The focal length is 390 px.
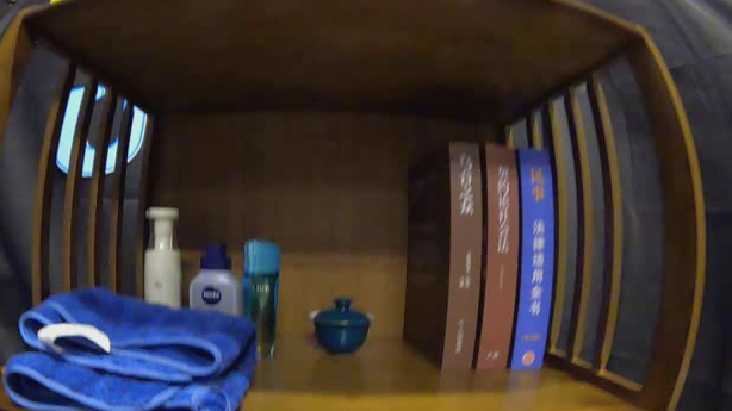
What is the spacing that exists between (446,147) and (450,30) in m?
0.147

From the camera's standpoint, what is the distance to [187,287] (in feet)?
1.572

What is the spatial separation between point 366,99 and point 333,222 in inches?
7.94

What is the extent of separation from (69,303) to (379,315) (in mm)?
395

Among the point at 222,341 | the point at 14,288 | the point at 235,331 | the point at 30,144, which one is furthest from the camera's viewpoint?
the point at 30,144

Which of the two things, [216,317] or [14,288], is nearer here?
[216,317]

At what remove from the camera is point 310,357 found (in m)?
0.385

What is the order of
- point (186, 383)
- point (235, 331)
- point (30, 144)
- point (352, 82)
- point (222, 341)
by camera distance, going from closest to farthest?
point (186, 383), point (222, 341), point (235, 331), point (352, 82), point (30, 144)

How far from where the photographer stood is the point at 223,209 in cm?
53.2

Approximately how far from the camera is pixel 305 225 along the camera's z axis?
0.539m

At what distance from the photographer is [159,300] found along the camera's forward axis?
37.3 cm

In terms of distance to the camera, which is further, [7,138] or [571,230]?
[7,138]

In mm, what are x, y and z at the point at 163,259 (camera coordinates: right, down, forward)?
(-222, 60, 387)

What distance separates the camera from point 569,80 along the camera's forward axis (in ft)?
1.274

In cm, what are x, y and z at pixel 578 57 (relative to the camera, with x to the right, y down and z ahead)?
(22.0, -18.8, 33.2)

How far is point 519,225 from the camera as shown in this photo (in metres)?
0.392

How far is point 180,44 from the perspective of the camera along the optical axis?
0.334m

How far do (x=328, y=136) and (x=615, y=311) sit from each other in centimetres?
44.9

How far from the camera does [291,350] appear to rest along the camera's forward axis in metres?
0.408

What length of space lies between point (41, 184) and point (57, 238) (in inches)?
3.17

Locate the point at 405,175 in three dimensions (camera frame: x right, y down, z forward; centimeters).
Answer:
(5.8, -5.1, 56.7)

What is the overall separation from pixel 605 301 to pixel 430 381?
191mm

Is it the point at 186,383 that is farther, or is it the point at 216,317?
the point at 216,317
